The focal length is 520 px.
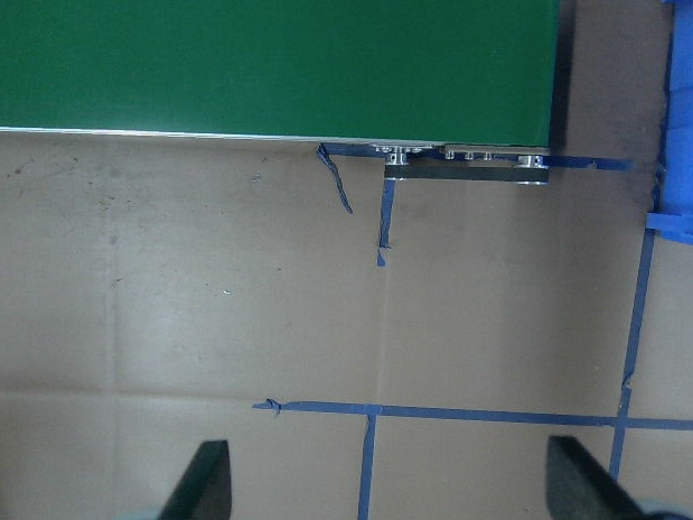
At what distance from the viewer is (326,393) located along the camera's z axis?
1.609 feet

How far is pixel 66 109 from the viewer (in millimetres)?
386

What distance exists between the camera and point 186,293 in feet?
1.56

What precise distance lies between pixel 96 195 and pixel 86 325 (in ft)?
0.40

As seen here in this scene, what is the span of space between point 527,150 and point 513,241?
0.11 metres

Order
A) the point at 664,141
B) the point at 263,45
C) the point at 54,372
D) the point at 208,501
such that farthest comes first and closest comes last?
the point at 54,372 > the point at 664,141 > the point at 263,45 > the point at 208,501

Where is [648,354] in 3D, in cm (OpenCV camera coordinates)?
(28.2, 8.8, 48.4)

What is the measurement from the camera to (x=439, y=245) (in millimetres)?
470

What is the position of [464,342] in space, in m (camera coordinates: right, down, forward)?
(0.109, 0.076, 0.483)

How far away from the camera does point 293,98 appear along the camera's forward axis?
15.18 inches

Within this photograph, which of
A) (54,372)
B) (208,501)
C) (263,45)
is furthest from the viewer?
(54,372)

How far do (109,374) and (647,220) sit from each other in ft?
1.68

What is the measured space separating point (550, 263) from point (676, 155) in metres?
0.14

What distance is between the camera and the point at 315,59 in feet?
1.25

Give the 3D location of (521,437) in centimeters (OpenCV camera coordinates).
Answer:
(16.7, 17.0, 49.6)

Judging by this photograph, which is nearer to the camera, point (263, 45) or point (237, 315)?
point (263, 45)

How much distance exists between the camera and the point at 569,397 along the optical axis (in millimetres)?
490

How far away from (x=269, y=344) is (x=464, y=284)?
188 mm

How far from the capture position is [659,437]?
49.6 cm

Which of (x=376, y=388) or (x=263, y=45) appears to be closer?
(x=263, y=45)

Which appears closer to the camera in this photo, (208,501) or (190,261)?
(208,501)

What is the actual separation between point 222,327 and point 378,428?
176mm

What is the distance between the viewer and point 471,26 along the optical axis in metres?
0.38
